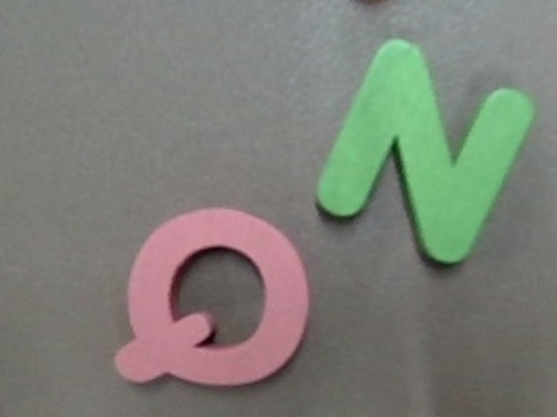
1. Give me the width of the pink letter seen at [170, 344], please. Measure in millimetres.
The pink letter seen at [170, 344]: about 32 millimetres.
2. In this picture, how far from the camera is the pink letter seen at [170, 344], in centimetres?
Its depth is about 14.7 centimetres.
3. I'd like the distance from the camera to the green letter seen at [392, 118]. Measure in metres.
Maybe 0.140 metres.
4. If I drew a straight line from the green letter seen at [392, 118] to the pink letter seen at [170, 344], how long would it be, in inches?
That's roughly 2.2 inches.
